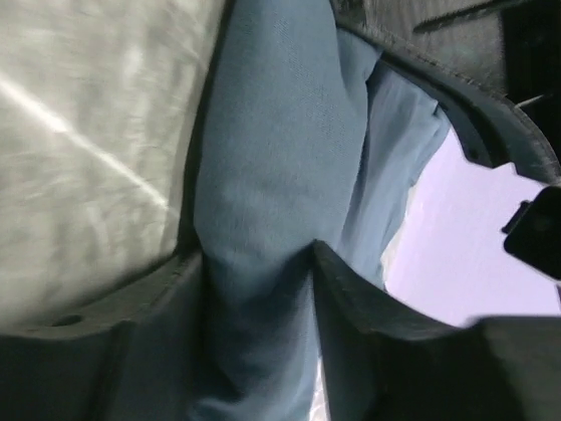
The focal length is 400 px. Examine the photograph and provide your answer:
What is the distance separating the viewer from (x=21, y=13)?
73 millimetres

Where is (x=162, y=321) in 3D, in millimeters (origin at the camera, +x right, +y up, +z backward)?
(-28, -26, -92)

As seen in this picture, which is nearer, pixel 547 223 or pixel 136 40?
pixel 136 40

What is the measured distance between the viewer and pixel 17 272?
89mm

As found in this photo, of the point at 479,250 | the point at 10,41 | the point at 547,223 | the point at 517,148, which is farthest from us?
the point at 479,250

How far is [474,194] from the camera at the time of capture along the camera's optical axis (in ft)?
1.909

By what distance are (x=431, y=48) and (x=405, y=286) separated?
0.513 metres

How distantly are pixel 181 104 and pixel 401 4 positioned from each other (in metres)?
0.088

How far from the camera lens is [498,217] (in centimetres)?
56.5

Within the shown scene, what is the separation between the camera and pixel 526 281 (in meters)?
0.540

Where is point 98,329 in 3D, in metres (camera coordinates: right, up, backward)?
(-0.030, -0.020, -0.066)

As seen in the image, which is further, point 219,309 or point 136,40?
point 219,309

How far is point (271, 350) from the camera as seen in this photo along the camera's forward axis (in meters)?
0.142

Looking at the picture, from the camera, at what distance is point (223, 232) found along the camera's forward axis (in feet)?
0.408

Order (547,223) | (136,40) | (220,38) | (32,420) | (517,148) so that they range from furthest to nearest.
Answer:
(547,223), (517,148), (220,38), (136,40), (32,420)

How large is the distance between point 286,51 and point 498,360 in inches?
4.31

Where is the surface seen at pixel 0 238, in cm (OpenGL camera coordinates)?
(-6.0, -0.6, -8.3)

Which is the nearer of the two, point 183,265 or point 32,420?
point 32,420

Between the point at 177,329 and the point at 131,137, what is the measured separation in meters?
0.053

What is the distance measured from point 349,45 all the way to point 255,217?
0.247 ft

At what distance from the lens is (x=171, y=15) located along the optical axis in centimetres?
10.3

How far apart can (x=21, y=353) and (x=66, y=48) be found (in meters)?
0.066

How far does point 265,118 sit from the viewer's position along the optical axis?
0.401ft
